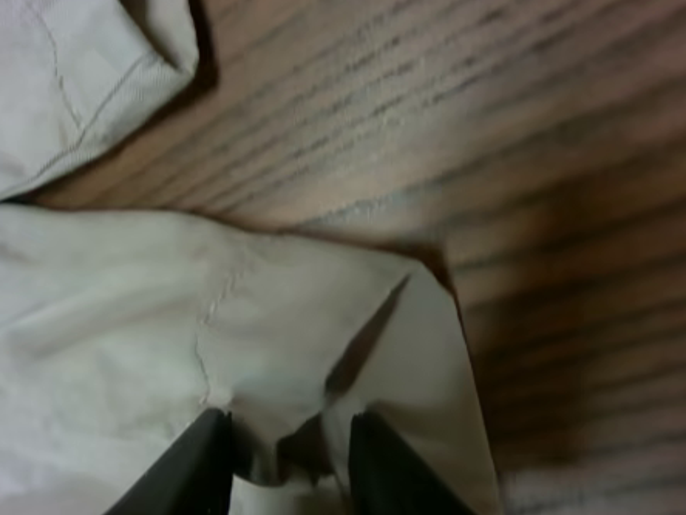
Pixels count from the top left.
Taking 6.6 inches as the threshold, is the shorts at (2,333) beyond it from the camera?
Nope.
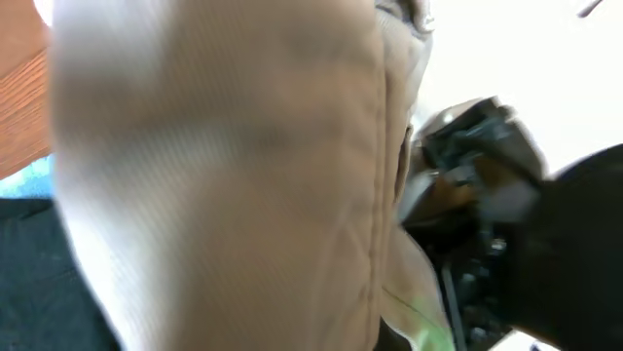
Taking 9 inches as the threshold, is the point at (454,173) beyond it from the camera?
Nope.
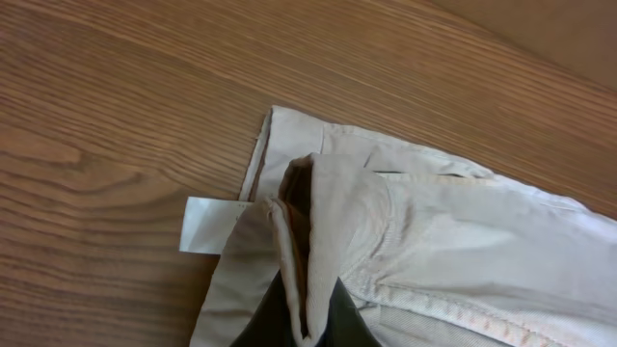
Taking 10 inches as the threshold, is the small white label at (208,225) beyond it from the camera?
Nope.
